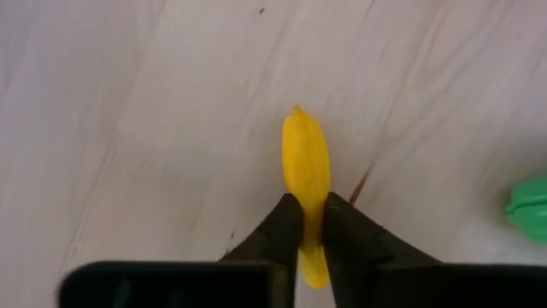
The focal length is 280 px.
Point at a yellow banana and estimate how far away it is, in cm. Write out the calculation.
Position in the image: (306, 163)
Endpoints: (302, 111), (313, 287)
Apparent size = √((313 - 302)² + (287 - 111)²) = 176 px
Physical size ≈ 6.0 cm
Distance = focal length × physical size / apparent size = 280 × 6.0 / 176 = 9.5 cm
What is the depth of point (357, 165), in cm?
9.5
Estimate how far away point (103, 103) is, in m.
0.096
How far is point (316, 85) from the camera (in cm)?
9.3
